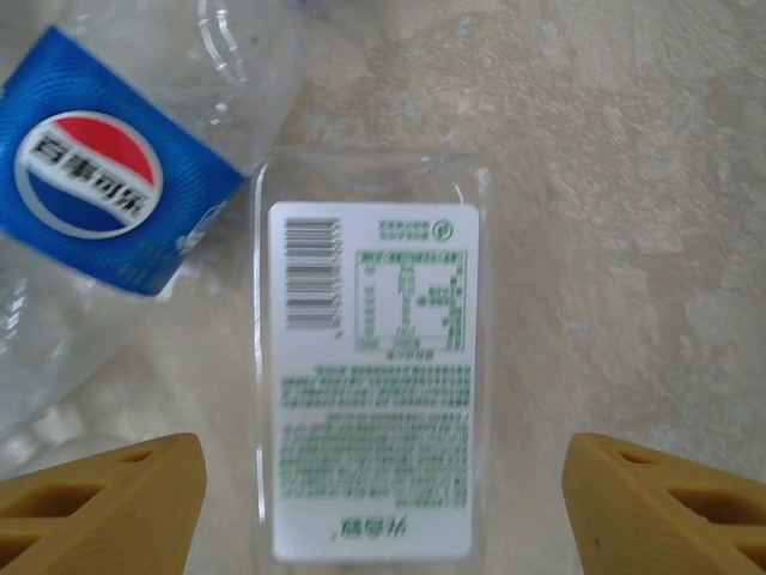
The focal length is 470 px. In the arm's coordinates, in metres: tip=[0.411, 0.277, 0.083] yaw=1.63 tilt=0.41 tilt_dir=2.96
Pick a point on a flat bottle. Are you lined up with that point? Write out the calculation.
Flat bottle: pixel (371, 383)
Spot straight below the gripper: (373, 409)
Error right in the image ≈ -0.001 m
Error up in the image ≈ 0.007 m
Image right, in the arm's axes = (cos(yaw), sin(yaw)) = (cos(1.63), sin(1.63)) = (-0.059, 0.998)
Image up, in the arm's axes = (-sin(yaw), cos(yaw)) = (-0.998, -0.059)
Move = error right × image right + error up × image up = -0.001 × (-0.059, 0.998) + 0.007 × (-0.998, -0.059) = (-0.007, -0.001) m
Target = tip + move = (0.411, 0.277) + (-0.007, -0.001) = (0.404, 0.276) m
Length of the move = √((-0.007)² + (-0.001)²) = 0.007 m
Lined up (within 0.02 m)? 0.007 < 0.02, so yes
